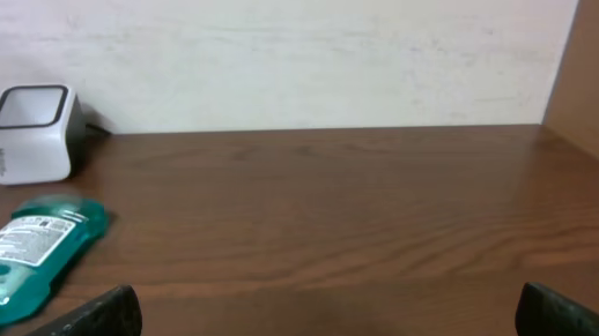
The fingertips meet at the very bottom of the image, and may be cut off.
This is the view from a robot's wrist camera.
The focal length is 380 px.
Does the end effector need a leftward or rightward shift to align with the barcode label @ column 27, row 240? With the gripper as reference, the barcode label @ column 27, row 240 sits to the left.
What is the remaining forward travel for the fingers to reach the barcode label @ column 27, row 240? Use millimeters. Looking down the gripper's axis, the fingertips are behind the barcode label @ column 27, row 240 by 183 mm.
